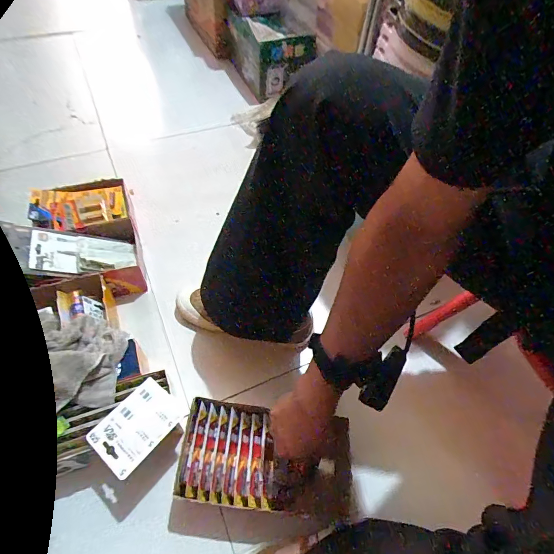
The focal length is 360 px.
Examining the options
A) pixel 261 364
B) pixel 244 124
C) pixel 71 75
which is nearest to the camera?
pixel 261 364

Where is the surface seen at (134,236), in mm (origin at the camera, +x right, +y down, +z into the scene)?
(-318, -91, 802)

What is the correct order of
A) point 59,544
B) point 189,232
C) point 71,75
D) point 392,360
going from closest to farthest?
1. point 392,360
2. point 59,544
3. point 189,232
4. point 71,75

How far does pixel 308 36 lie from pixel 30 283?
3.475ft

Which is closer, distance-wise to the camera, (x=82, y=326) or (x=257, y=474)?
(x=257, y=474)

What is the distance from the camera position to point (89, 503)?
55.0 cm

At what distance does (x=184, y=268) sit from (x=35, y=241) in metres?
0.290

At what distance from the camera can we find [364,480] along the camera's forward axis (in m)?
0.593

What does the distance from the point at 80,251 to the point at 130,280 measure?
0.106 metres

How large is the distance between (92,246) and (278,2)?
1.050 metres

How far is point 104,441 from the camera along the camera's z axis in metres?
0.509

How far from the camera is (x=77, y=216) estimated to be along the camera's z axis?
0.773 metres

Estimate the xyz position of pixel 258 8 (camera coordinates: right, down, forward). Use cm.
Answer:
(-6.0, -86.4, 115.5)

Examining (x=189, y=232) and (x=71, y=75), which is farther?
(x=71, y=75)

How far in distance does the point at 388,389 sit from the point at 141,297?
0.564 m

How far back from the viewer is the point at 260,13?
3.809 feet

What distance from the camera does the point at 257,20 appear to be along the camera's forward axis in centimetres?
111.7

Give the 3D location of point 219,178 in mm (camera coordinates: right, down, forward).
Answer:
(-172, -296, 1080)

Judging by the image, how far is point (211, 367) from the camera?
2.240 ft

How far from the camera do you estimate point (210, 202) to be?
3.012ft

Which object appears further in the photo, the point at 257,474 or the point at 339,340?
the point at 257,474

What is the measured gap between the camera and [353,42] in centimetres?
124.7

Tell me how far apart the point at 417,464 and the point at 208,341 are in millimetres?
436
